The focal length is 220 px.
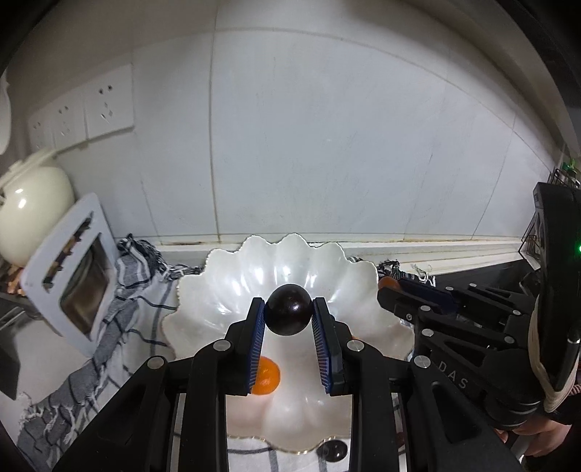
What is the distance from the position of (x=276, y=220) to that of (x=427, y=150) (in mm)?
274

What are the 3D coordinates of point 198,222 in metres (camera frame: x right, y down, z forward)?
(-0.137, -0.037, 0.322)

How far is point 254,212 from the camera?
0.33 meters

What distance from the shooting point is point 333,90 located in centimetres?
22.3

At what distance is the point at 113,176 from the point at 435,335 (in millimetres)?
399

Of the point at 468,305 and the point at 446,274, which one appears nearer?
the point at 468,305

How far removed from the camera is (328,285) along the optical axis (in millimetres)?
330

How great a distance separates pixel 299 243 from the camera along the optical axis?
339mm

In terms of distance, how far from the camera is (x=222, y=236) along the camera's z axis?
34.5 centimetres

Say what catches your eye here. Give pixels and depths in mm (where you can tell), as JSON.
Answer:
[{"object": "dark round plum", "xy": [289, 309], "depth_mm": 108}, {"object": "checked cloth", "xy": [108, 348], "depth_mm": 201}, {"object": "white rack", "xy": [69, 268]}, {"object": "white scalloped bowl", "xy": [225, 290], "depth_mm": 288}, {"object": "dark fruit", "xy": [334, 450]}]

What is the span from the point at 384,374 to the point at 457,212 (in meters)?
0.47

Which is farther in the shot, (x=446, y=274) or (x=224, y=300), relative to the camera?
(x=446, y=274)

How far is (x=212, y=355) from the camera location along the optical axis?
2.77 inches

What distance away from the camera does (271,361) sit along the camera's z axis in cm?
21.7

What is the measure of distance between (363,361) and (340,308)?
0.25 metres

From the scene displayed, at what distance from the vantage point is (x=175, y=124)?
0.734ft

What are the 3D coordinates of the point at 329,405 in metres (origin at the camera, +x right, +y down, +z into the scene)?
(0.046, 0.177, 0.199)

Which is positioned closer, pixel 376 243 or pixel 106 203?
pixel 106 203
